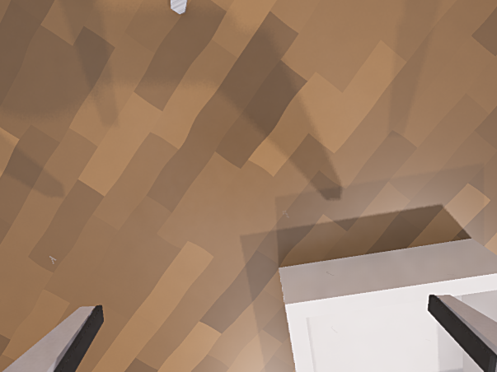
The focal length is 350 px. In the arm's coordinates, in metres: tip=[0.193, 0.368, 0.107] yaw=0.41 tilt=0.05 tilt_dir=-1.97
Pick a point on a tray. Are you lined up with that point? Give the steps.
Tray: pixel (389, 326)
Going straight down, the gripper lands at: (261, 247)
Gap right in the image ≈ 0.057 m
Gap up in the image ≈ -0.038 m
Image right, in the arm's axes = (cos(yaw), sin(yaw)) = (cos(0.41), sin(0.41)) = (0.917, 0.399)
Image up, in the arm's axes = (-sin(yaw), cos(yaw)) = (-0.399, 0.917)
Move = gap right × image right + gap up × image up = 0.057 × (0.917, 0.399) + (-0.038) × (-0.399, 0.917) = (0.067, -0.012) m
Goal = tip + move = (0.193, 0.368) + (0.067, -0.012) = (0.260, 0.356) m
Length of the move = √(0.067² + (-0.012)²) = 0.068 m
Lined up (within 0.02 m)? 0.068 ≥ 0.02, so no
